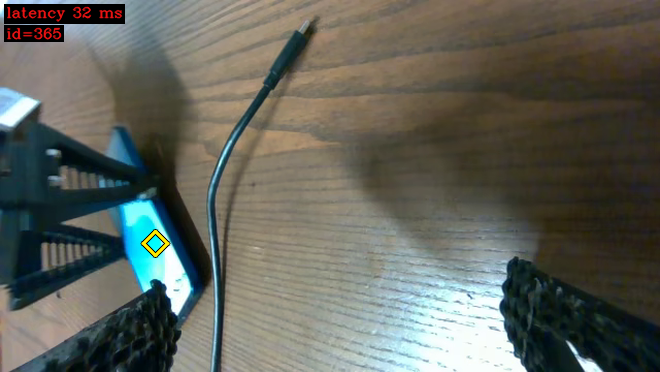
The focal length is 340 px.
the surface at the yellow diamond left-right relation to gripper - Left.
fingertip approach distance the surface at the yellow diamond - 0.125 m.
